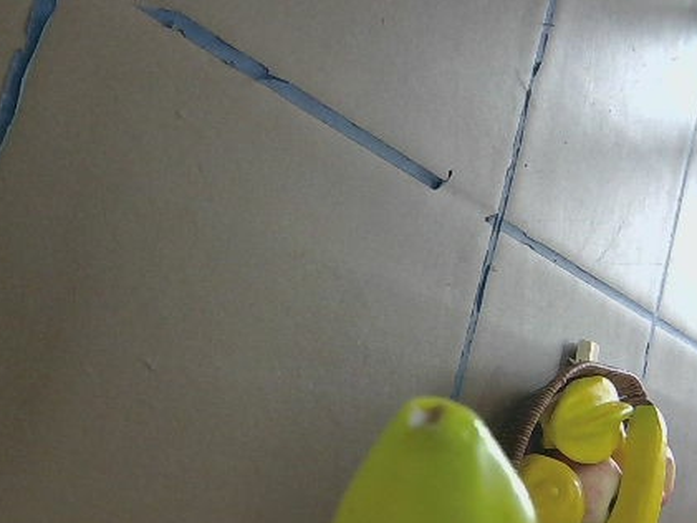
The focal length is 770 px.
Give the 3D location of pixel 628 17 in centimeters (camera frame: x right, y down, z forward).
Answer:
(28.1, -24.6, 76.0)

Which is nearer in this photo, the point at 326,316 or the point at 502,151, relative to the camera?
the point at 326,316

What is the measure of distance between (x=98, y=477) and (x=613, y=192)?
59.2 centimetres

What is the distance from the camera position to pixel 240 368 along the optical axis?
0.433 metres

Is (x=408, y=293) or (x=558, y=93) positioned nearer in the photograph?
(x=408, y=293)

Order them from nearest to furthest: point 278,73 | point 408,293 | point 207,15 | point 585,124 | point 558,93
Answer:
point 207,15, point 278,73, point 408,293, point 558,93, point 585,124

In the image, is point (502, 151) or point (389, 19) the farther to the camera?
point (502, 151)

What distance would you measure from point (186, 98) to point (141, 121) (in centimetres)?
2.8

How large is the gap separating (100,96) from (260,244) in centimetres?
12.2

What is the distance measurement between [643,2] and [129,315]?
0.646m

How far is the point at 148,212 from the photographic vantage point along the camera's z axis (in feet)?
1.231

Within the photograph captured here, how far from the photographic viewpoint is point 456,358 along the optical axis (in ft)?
1.958

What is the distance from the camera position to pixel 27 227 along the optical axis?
1.088ft

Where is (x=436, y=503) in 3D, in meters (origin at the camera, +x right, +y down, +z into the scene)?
(0.015, 0.040, 0.128)

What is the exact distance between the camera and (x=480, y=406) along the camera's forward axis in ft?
2.079

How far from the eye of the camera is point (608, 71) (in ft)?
2.423

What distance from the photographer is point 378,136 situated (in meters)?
0.495

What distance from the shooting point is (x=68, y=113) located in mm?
339

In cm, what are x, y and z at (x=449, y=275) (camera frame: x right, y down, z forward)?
(7.6, 1.1, 57.5)

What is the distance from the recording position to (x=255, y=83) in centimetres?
41.4

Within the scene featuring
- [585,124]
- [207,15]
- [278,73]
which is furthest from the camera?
[585,124]

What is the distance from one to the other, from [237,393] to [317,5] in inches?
8.87

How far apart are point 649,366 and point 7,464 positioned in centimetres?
77.7
